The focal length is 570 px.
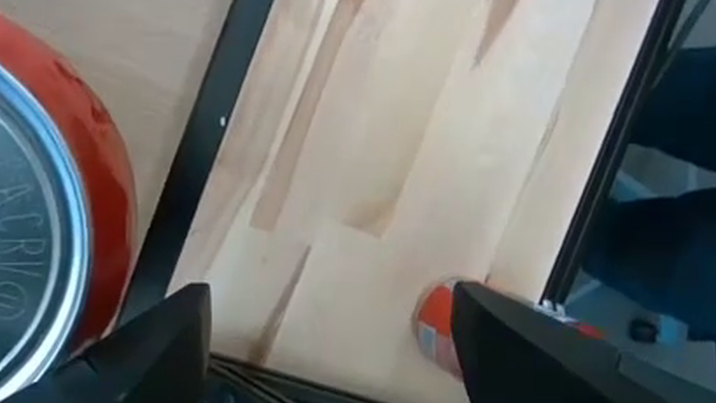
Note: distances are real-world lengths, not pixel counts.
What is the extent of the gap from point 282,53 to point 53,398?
30.9 centimetres

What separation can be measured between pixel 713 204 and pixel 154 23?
0.92m

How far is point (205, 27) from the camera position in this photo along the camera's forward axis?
0.608 ft

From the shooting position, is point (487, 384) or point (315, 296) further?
point (315, 296)

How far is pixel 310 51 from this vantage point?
352 mm

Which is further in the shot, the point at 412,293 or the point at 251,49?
the point at 412,293

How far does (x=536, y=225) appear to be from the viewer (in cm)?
43.2

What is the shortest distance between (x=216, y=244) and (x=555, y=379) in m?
0.29

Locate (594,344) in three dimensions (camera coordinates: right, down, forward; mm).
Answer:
(32, 20, 81)

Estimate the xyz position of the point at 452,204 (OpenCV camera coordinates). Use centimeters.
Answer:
(6.4, 0.2, 40.4)

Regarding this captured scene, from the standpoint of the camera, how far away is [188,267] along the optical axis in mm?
337

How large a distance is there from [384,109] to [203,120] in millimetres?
229

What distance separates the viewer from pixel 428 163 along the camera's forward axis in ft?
1.29

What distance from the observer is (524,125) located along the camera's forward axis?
1.373ft

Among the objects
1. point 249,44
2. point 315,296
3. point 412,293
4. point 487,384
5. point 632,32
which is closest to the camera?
point 487,384

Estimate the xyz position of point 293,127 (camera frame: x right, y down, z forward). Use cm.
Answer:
(-4.1, -4.6, 35.3)

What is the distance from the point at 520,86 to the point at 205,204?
23.3 centimetres

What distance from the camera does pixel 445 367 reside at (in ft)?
1.25

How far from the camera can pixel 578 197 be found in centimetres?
44.4

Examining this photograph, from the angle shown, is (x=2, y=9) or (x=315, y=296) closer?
(x=2, y=9)

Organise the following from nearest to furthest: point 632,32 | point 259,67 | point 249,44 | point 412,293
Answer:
point 249,44, point 259,67, point 412,293, point 632,32

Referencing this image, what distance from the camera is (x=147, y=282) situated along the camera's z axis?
0.16 metres

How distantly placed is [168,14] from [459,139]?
0.838 ft
